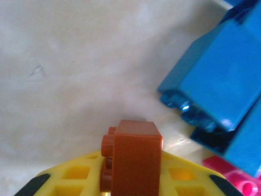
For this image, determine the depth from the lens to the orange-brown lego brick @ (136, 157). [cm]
Roughly 6 cm from the viewpoint.

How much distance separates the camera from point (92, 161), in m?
Maybe 0.07 m.

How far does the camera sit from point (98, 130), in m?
Its depth is about 0.09 m.

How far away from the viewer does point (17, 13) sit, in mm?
Close to 88 mm.

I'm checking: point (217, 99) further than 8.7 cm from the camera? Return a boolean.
false

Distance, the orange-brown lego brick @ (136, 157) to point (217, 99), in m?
0.04 m or so.

